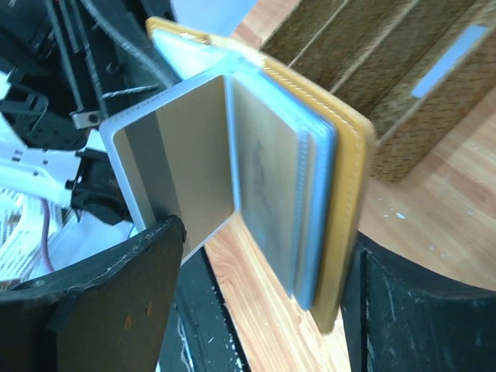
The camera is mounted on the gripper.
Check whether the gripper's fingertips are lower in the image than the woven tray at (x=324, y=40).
Yes
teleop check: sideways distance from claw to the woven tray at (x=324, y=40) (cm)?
6.8 centimetres to the right
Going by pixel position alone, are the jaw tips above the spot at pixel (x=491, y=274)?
Yes
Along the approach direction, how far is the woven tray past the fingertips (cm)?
Approx. 28.8 centimetres
